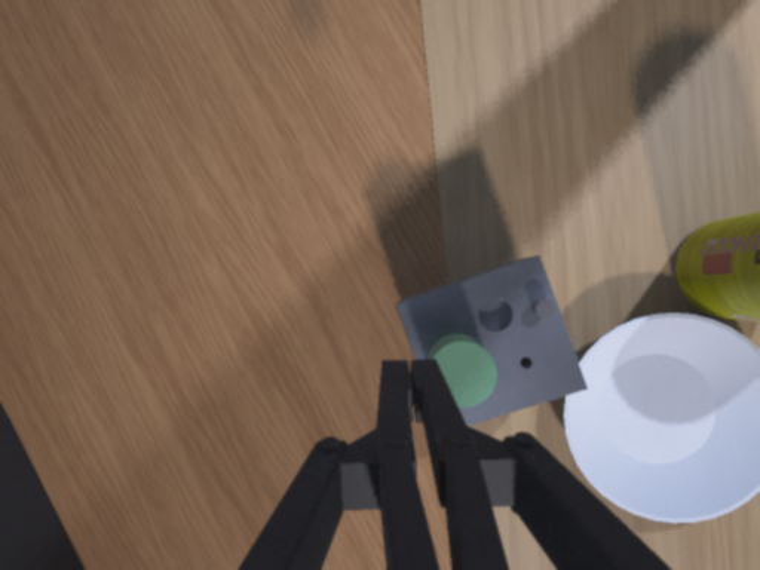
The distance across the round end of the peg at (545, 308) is 11 millimeters.
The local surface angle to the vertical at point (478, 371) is 90°.
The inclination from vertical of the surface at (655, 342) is 58°.
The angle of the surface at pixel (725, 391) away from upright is 62°.
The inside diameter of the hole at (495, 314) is 21 millimeters.
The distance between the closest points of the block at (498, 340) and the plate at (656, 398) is 8 millimeters.
